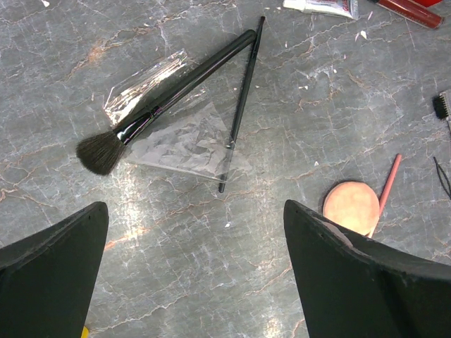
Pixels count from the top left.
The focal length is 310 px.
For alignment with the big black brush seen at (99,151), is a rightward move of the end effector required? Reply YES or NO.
NO
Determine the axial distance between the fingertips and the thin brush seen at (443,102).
In the pointing direction, the distance still to close between the jaws and the thin brush seen at (443,102) is 6.3 in.
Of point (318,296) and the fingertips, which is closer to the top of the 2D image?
The fingertips are closer to the top edge than point (318,296).
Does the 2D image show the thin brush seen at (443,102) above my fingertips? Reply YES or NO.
YES.
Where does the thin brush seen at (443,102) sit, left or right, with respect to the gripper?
For alignment with the thin brush seen at (443,102), the direction of travel is right.
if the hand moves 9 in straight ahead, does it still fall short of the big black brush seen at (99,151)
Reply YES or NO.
NO
